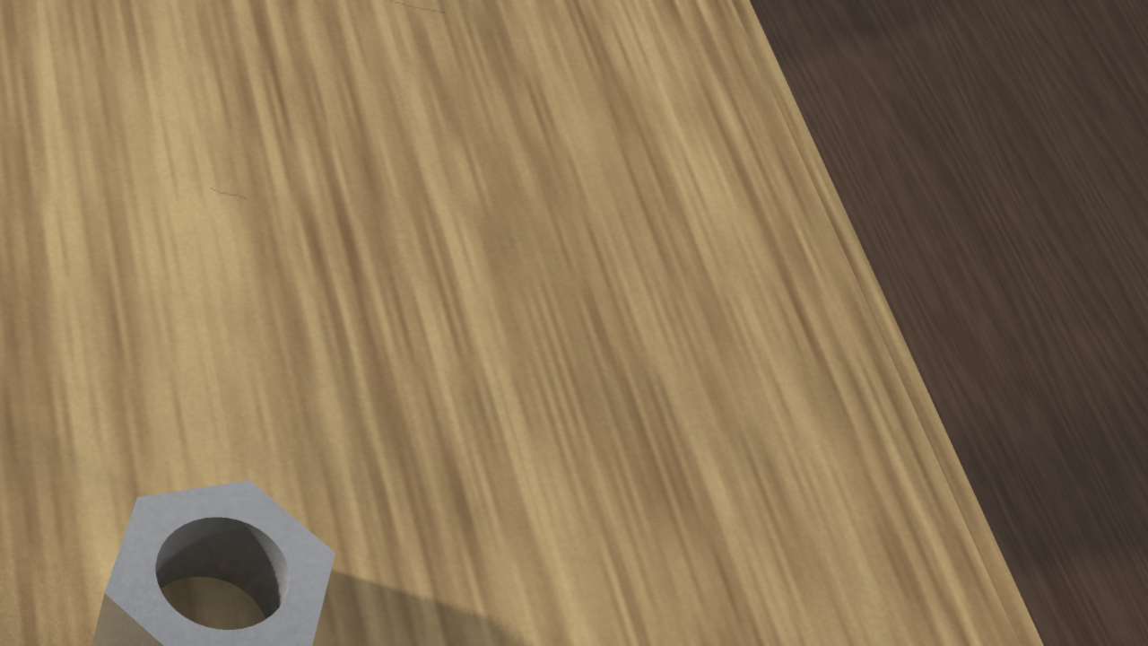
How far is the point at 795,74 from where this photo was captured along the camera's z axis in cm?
180.8

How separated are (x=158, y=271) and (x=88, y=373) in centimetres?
2.2

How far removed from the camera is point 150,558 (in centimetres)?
24.6

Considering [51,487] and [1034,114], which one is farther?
[1034,114]

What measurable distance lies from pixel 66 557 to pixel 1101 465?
1.43 m

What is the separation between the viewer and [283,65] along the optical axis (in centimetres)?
33.1

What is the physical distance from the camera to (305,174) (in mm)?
316

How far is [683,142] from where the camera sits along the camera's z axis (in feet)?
1.15

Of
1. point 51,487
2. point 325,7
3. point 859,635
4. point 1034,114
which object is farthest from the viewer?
point 1034,114

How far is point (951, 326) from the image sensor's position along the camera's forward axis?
1651 millimetres

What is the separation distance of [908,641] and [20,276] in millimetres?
138

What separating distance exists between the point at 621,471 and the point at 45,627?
8.7 centimetres

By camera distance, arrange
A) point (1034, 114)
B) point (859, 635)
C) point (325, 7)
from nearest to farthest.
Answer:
point (859, 635) < point (325, 7) < point (1034, 114)

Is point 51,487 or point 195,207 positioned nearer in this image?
point 51,487

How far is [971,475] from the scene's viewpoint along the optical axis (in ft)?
5.07

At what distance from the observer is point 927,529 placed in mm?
307

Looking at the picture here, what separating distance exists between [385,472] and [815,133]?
4.951 ft

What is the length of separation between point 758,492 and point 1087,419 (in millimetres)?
1382

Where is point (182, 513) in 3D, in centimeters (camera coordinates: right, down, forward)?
(-4.9, 2.4, 25.2)

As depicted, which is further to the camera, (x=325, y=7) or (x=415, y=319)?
(x=325, y=7)

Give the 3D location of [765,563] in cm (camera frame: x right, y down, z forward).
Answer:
(2.8, 3.5, 29.3)

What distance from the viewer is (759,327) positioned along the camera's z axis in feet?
1.07

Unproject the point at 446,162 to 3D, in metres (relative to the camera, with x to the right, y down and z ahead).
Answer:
(-0.021, -0.026, 0.328)
